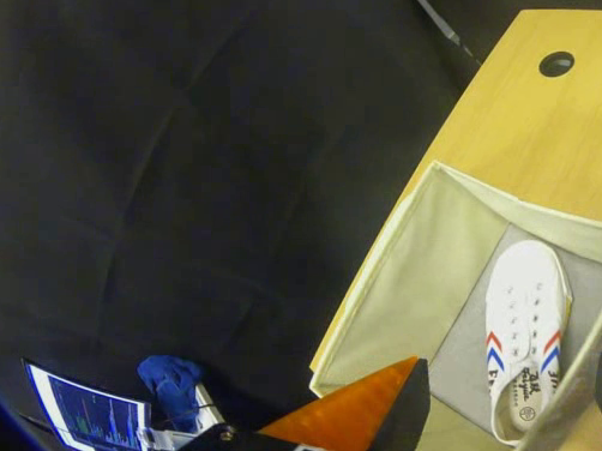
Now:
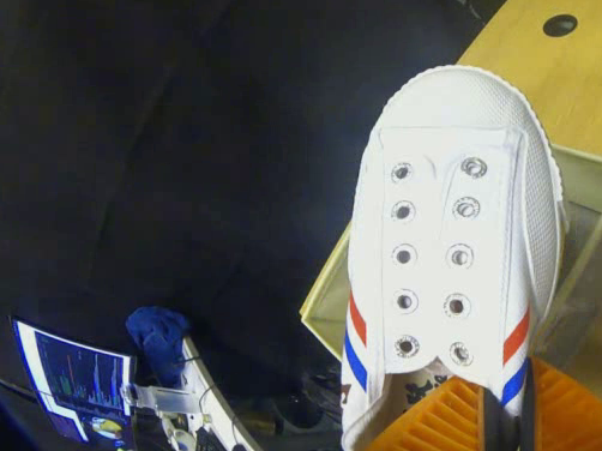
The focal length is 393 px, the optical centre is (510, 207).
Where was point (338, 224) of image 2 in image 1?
[345, 280]
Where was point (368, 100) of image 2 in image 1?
[365, 148]
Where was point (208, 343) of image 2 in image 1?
[221, 391]
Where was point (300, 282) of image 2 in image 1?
[310, 335]
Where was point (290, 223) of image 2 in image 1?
[297, 273]
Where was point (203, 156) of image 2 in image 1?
[203, 208]
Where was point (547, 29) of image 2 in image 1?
[543, 69]
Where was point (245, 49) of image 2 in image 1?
[238, 99]
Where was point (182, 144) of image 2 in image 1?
[182, 197]
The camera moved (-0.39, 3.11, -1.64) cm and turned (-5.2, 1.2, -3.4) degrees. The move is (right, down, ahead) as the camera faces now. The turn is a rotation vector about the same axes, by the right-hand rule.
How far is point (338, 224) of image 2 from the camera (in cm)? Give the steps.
Match in image 1: (345, 280)
Lens distortion: too large to triangulate
Estimated depth ≈ 101.7 cm
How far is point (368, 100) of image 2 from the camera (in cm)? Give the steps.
Match in image 1: (365, 148)
Lens distortion: too large to triangulate
Estimated depth ≈ 91.2 cm
